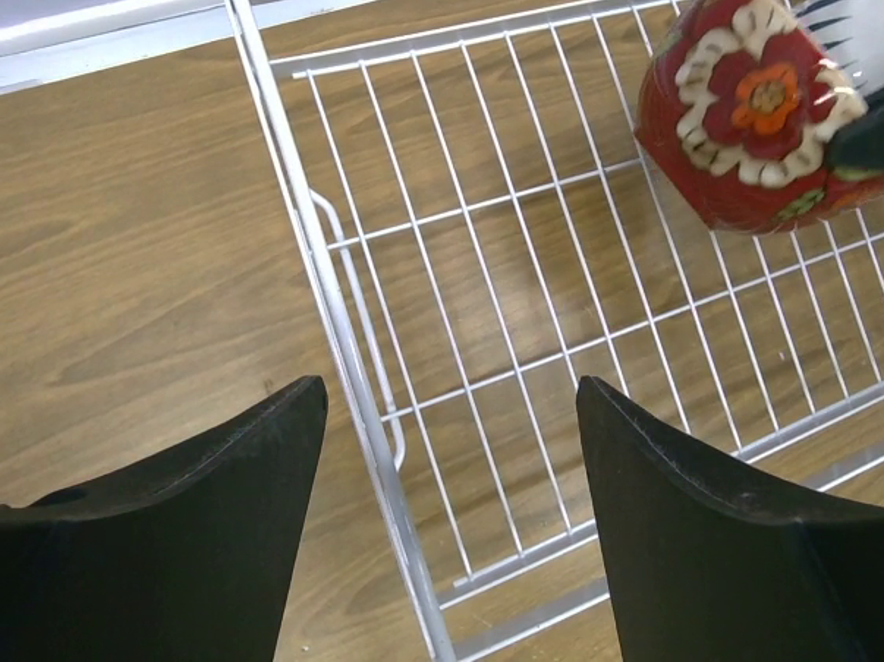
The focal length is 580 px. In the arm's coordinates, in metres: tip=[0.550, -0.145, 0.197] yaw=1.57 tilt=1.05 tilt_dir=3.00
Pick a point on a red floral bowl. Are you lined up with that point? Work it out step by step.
Red floral bowl: at (743, 101)
Spot straight below the gripper: (389, 401)
Gap right in the picture ≈ 0.113 m
Gap up in the picture ≈ 0.105 m
Picture right, in the arm's axes = (cos(yaw), sin(yaw)) = (cos(1.57), sin(1.57)) = (0.001, 1.000)
Picture up, in the arm's axes = (-sin(yaw), cos(yaw)) = (-1.000, 0.001)
Move = gap right × picture right + gap up × picture up = 0.113 × (0.001, 1.000) + 0.105 × (-1.000, 0.001) = (-0.105, 0.113) m
New position = tip + move = (0.550, -0.145) + (-0.105, 0.113) = (0.445, -0.032) m
Distance to move = √((-0.105)² + 0.113²) = 0.154 m
Lined up (within 0.02 m)? 0.154 ≥ 0.02, so no
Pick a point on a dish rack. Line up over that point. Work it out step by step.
Dish rack: at (799, 328)
Spot straight below the gripper: (389, 401)
Gap right in the picture ≈ 0.270 m
Gap up in the picture ≈ 0.047 m
Picture right, in the arm's axes = (cos(yaw), sin(yaw)) = (cos(1.57), sin(1.57)) = (0.001, 1.000)
Picture up, in the arm's axes = (-sin(yaw), cos(yaw)) = (-1.000, 0.001)
Move = gap right × picture right + gap up × picture up = 0.270 × (0.001, 1.000) + 0.047 × (-1.000, 0.001) = (-0.047, 0.270) m
New position = tip + move = (0.550, -0.145) + (-0.047, 0.270) = (0.503, 0.125) m
Distance to move = √((-0.047)² + 0.270²) = 0.274 m
Already lined up (within 0.02 m)? 0.274 ≥ 0.02, so no
